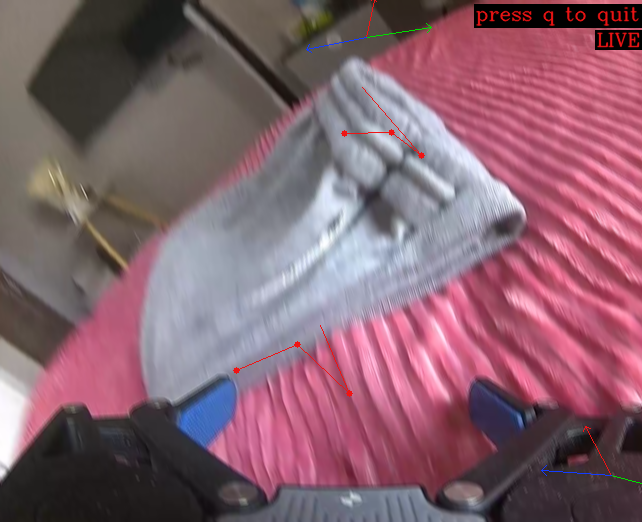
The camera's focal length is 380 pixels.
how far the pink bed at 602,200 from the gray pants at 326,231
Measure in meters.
0.16
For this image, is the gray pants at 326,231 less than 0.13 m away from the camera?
No
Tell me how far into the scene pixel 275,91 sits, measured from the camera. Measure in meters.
1.56
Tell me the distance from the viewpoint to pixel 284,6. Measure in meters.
1.50
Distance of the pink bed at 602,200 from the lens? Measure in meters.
0.17
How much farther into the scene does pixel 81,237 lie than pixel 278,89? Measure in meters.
0.67
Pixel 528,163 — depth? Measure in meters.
0.23
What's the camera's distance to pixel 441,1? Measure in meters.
1.11
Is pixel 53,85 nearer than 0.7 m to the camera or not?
No
